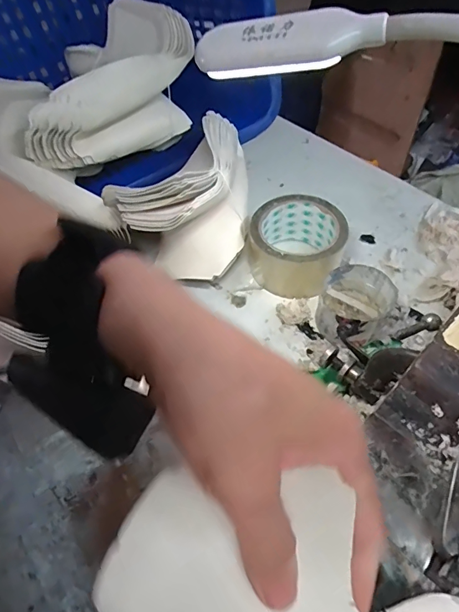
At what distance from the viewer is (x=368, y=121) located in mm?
1555

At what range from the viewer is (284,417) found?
143mm

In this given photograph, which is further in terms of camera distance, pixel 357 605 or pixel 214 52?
pixel 214 52

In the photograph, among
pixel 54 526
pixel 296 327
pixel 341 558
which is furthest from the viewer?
pixel 296 327

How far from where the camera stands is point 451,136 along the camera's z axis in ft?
4.945

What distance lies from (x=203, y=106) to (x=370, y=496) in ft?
1.714

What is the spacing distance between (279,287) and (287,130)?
29.6 centimetres

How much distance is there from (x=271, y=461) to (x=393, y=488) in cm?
10.9

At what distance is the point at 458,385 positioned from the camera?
0.801ft

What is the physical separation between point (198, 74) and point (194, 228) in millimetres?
208

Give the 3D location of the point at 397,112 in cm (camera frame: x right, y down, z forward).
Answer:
(58.7, -67.8, 146.5)

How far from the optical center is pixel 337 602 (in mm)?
158

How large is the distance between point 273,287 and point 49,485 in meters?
0.285

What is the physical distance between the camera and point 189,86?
51.8 cm

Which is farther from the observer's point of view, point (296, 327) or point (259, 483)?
point (296, 327)

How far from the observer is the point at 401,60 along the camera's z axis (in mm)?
1332

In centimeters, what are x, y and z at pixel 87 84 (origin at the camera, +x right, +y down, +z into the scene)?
(-14.9, -23.3, 44.1)

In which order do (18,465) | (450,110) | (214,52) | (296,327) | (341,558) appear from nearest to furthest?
1. (341,558)
2. (214,52)
3. (18,465)
4. (296,327)
5. (450,110)

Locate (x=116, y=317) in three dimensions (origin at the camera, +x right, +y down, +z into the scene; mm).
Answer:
(-42, 4, 155)

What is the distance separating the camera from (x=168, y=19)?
0.495m

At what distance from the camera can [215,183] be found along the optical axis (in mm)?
412

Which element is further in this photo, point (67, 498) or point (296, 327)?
point (296, 327)

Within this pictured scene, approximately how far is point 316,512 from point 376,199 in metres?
0.471
